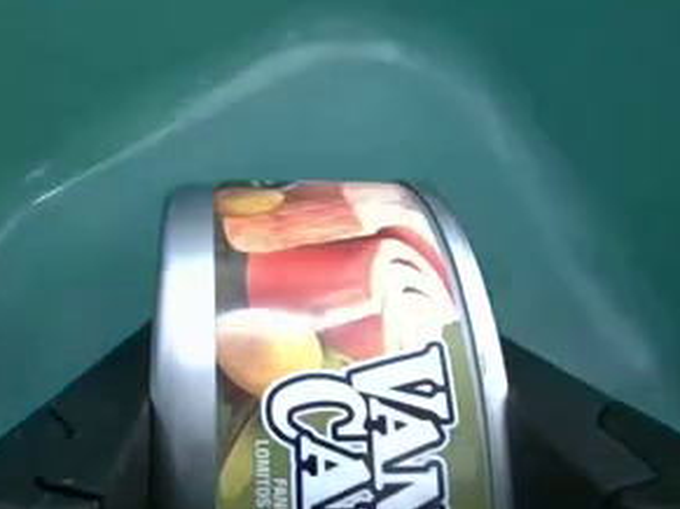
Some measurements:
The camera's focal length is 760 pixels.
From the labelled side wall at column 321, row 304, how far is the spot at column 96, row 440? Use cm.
It's about 2.6 cm.

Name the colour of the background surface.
Teal green

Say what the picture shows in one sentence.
The picture shows a close-up of a labelled metal can between dark gripper parts, against a green surface.

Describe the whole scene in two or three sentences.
A metal food can with a printed paper-like label is seen up close, lying on its side, with dark gripper parts on either side of it. The label has food pictures and large white lettering outlined in dark blue. Behind it is a smooth green surface with a curved, pale streak of reflected light.

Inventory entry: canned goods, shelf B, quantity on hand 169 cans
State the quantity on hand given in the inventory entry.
The quantity on hand is 169 cans.

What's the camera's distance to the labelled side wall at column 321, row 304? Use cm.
The labelled side wall at column 321, row 304 sits about 7.9 cm away.

